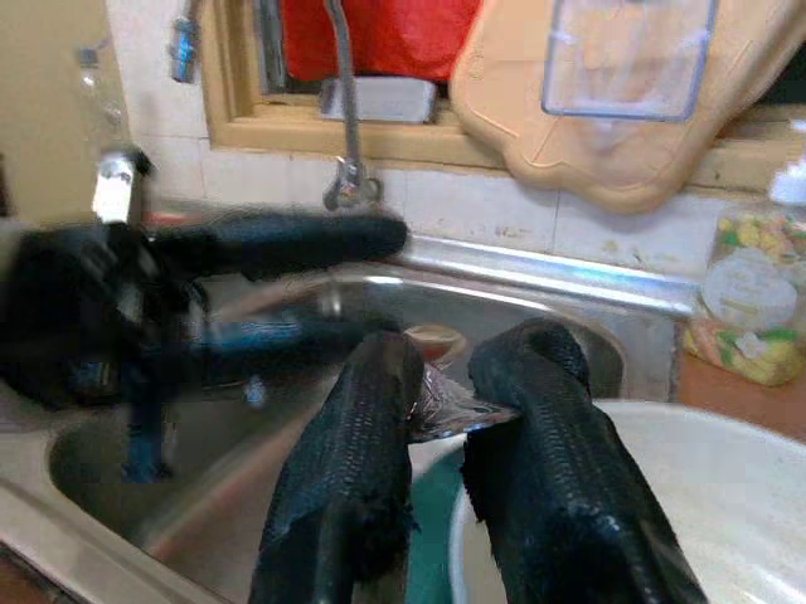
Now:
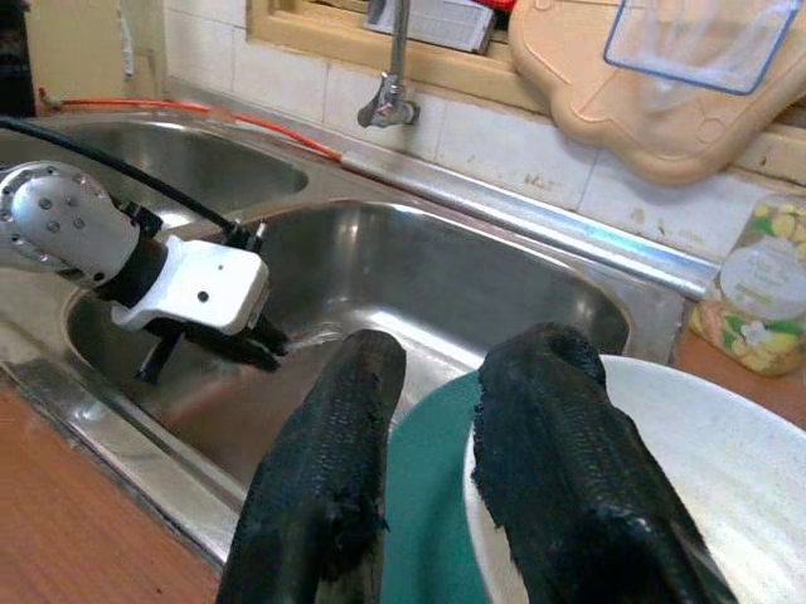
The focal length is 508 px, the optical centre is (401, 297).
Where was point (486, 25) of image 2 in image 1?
[430, 97]
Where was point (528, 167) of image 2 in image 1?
[495, 220]
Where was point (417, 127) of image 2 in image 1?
[383, 201]
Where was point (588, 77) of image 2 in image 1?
[534, 128]
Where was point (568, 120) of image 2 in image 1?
[523, 169]
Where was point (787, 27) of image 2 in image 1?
[704, 54]
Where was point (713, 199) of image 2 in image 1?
[679, 219]
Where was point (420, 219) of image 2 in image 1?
[399, 288]
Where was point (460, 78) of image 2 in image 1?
[415, 149]
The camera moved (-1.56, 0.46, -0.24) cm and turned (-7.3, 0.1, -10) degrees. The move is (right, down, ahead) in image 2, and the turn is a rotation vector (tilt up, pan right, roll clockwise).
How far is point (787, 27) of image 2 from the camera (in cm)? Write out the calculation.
Same point in image 1: (704, 54)
Lens distortion: small
Without the rotation = (704, 54) rotated by (7.3, -0.1, 10) degrees = (769, 32)
Parallax in x = 769 − 787 = -18 px
Pixels from centre = 769 − 401 = 368 px
Depth = (focal length × move right − pixels from centre × move ahead) ÷ parallax = (508 × (-1.56) − 368 × (-0.24)) ÷ (-18) = (-792.48 − (-88.32)) ÷ (-18) = -704.16 ÷ (-18) = 39.1 cm
